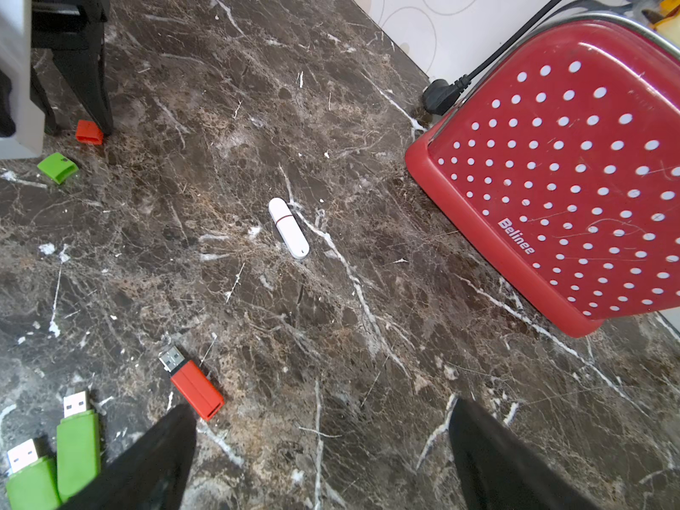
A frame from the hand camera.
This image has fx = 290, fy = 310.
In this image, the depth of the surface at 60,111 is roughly 233 mm.
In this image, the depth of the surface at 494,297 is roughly 333 mm.
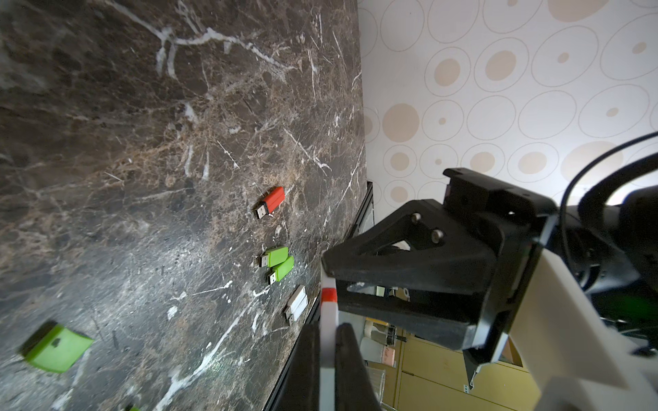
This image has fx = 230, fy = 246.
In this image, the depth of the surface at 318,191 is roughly 412 mm.
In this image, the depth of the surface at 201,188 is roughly 198 mm.
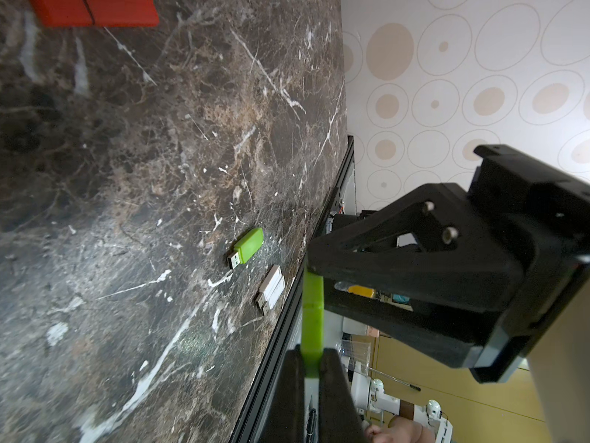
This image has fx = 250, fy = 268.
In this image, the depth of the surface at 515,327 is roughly 95 mm.
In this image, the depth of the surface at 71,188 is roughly 121 mm.
